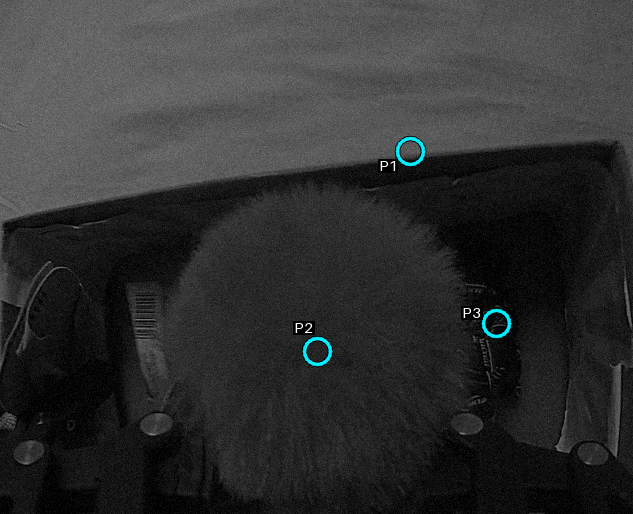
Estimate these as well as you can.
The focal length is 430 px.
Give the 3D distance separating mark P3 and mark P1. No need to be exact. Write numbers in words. Eleven centimetres.
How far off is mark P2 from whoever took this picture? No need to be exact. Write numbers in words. Seven centimetres.
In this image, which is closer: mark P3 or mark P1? Mark P3.
